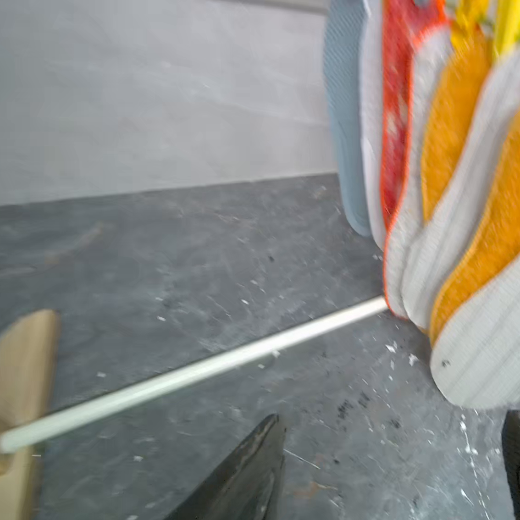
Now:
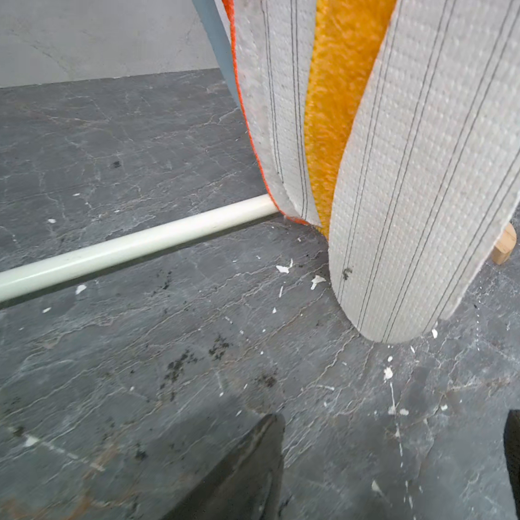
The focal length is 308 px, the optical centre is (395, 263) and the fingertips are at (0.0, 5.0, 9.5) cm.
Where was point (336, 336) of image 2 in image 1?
[429, 399]
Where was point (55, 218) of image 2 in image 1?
[246, 299]
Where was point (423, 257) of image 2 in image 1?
[513, 355]
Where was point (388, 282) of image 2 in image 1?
[479, 369]
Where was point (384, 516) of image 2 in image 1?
[470, 510]
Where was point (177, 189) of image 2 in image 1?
[314, 281]
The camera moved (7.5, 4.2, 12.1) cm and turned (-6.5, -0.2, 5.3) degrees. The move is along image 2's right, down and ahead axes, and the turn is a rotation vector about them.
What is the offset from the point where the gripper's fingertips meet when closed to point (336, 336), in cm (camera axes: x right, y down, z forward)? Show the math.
Match in image 1: (429, 399)
Lens distortion: small
With the camera's turn undone = (429, 399) rotated by (6.5, 0.2, -5.3) degrees = (439, 356)
Parallax in x = 439 - 336 = 103 px
Pixels from centre = 439 - 395 = 44 px
Depth = (focal length * move right - pixels from centre * move ahead) / parallax = (308 * 7.5 - 44 * 12.1) / 103 = (2310 - 532.4) / 103 = 1777.6 / 103 = 17.3 cm
Right of the camera ≈ -3.3 cm
Down from the camera ≈ 3.9 cm
Offset = (right, down, depth) - fingertips = (-3.3, 3.9, 17.3) - (0.0, 5.0, 9.5) = (-3.3, -1.1, 7.8) cm
Between the fingers? no
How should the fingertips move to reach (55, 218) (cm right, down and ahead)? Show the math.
Match in image 1: (246, 299)
Lens distortion: small
With the camera's turn undone = (246, 299) rotated by (6.5, 0.2, -5.3) degrees = (251, 277)
Parallax in x = 251 - 55 = 196 px
Pixels from centre = 251 - 395 = -144 px
Depth = (focal length * move right - pixels from centre * move ahead) / parallax = (308 * 7.5 - (-144) * 12.1) / 196 = (2310 - (-1742.4)) / 196 = 4052.4 / 196 = 20.7 cm
Right of the camera ≈ -23.0 cm
Down from the camera ≈ -2.8 cm
Offset = (right, down, depth) - fingertips = (-23.0, -2.8, 20.7) - (0.0, 5.0, 9.5) = (-23.0, -7.8, 11.2) cm
Between the fingers? no
